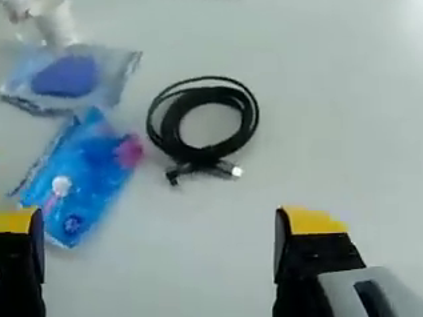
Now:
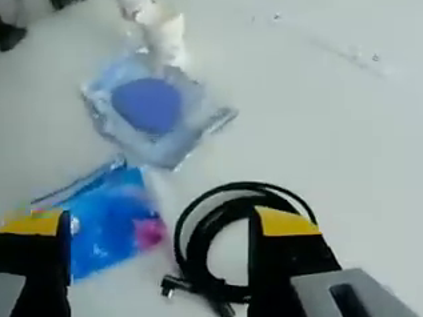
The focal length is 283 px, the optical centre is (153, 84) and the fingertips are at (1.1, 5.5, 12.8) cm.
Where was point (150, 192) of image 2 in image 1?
[112, 121]
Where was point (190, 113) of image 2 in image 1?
[106, 65]
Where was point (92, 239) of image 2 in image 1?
[86, 184]
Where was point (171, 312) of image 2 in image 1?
[182, 195]
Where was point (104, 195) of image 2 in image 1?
[77, 144]
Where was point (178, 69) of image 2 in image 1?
[78, 45]
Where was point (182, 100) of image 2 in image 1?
[95, 60]
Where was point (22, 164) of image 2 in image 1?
out of view
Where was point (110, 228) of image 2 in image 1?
[96, 166]
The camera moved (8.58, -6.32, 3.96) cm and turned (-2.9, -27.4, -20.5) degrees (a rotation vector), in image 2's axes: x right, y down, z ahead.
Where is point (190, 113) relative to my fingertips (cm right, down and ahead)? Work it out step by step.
Match in image 1: (106, 65)
Lens distortion: small
With the camera's turn undone = (106, 65) rotated by (2.9, 27.4, 20.5) degrees = (255, 59)
Shift in x = 255 - 190 = 65 px
Pixels from centre = 255 - 153 = 102 px
Depth = (focal length * move right - pixels from centre * move ahead) / shift = (283 * 8.58 - 102 * 3.96) / 65 = (2428.14 - 403.92) / 65 = 2024.22 / 65 = 31.1 cm
Right of the camera = (x - centre x) * depth / focal length = (190 - 153) * 31.1 / 283 = 4.1 cm
Down from the camera = (y - centre y) * depth / focal length = (113 - 84) * 31.1 / 283 = 3.2 cm
Offset = (right, down, depth) - fingertips = (4.1, 3.2, 31.1) - (1.1, 5.5, 12.8) = (3.0, -2.3, 18.3) cm
Between the fingers? no
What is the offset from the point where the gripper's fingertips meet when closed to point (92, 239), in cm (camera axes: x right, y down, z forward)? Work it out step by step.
Match in image 1: (86, 184)
Lens distortion: large, but it has little effect on this depth
With the camera's turn undone = (86, 184) rotated by (2.9, 27.4, 20.5) degrees = (193, 161)
Shift in x = 193 - 92 = 101 px
Pixels from centre = 193 - 153 = 40 px
Depth = (focal length * move right - pixels from centre * move ahead) / shift = (283 * 8.58 - 40 * 3.96) / 101 = (2428.14 - 158.4) / 101 = 2269.74 / 101 = 22.5 cm
Right of the camera ≈ -5.5 cm
Down from the camera ≈ 14.1 cm
Offset = (right, down, depth) - fingertips = (-5.5, 14.1, 22.5) - (1.1, 5.5, 12.8) = (-6.6, 8.6, 9.7) cm
Between the fingers? no
